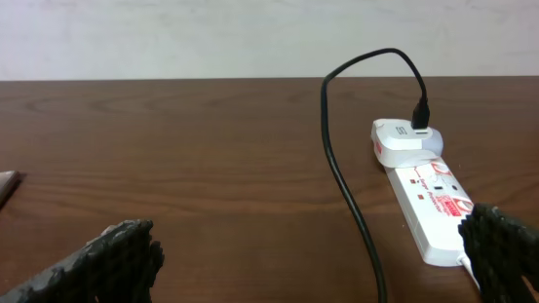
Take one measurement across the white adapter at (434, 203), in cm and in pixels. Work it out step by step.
True size ≈ 15.6 cm
Opposite edges: (397, 120), (462, 264)
Size in pixels = √((462 - 397)² + (264 - 120)²) = 158 px
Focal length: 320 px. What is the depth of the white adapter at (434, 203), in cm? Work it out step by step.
Distance from the camera = focal length × true size / size in pixels = 320 × 15.6 / 158 = 31.6 cm
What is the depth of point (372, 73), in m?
0.623
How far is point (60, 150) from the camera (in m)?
0.416
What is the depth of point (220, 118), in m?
0.489
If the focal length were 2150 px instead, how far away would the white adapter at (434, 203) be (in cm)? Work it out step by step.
Distance from the camera = focal length × true size / size in pixels = 2150 × 15.6 / 158 = 212.3 cm
